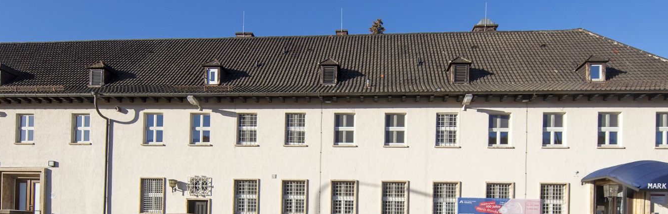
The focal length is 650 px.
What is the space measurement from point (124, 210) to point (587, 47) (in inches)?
642

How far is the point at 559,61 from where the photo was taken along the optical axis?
20.8 metres

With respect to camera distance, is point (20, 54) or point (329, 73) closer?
point (329, 73)

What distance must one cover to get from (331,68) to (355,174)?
3.47m

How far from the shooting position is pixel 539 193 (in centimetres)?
1924

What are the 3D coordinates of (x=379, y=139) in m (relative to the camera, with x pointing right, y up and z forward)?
(1.41, -1.01, 20.02)

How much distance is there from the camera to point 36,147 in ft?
71.2

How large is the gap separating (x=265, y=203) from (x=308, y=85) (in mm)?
3954

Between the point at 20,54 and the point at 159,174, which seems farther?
the point at 20,54

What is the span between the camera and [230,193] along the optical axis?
20662 mm

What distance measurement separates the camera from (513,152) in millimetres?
19404

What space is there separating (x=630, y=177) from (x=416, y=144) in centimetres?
607

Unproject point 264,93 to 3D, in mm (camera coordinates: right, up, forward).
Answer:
(-2139, 425, 20083)

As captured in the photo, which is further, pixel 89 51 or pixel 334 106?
pixel 89 51

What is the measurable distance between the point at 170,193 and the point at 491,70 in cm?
1102

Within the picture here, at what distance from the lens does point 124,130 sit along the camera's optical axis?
21.3m

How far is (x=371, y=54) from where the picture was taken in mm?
22774

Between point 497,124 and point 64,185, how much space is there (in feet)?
46.4

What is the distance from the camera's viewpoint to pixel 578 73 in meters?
19.9

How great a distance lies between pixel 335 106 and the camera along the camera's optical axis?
2033 cm

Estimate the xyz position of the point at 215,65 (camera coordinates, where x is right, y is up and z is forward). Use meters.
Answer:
(-3.89, 1.39, 21.27)
